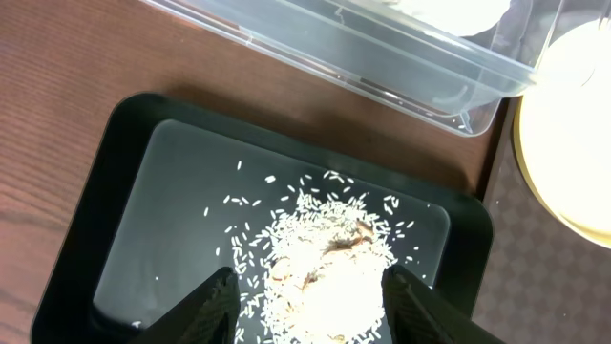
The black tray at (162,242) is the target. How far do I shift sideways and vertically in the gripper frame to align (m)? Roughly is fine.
0.11 meters left / 0.08 meters down
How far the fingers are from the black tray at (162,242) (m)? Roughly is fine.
Approx. 0.18 meters
